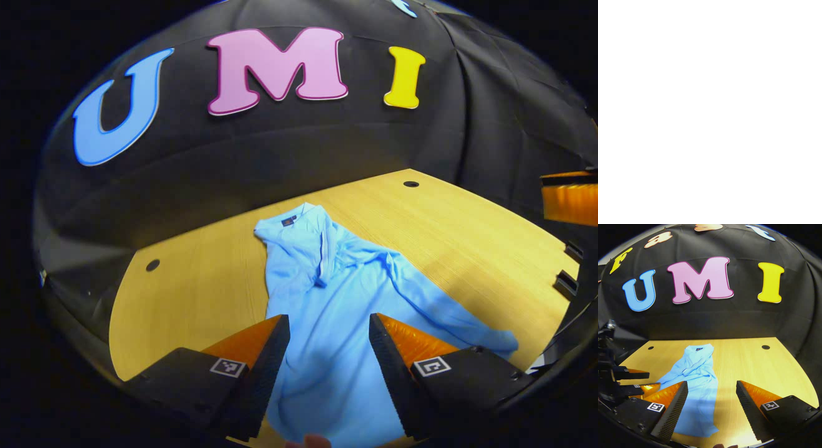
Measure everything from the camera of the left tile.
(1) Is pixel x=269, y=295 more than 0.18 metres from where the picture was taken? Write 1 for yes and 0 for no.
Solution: 1
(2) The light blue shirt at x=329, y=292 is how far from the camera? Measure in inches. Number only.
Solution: 10.9
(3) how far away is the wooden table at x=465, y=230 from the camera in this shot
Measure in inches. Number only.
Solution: 12.9
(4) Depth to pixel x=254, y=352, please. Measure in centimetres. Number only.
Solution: 8.2
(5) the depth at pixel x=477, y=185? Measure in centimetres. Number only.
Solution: 61.4
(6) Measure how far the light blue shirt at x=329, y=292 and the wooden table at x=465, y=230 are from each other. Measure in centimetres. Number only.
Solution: 34.3
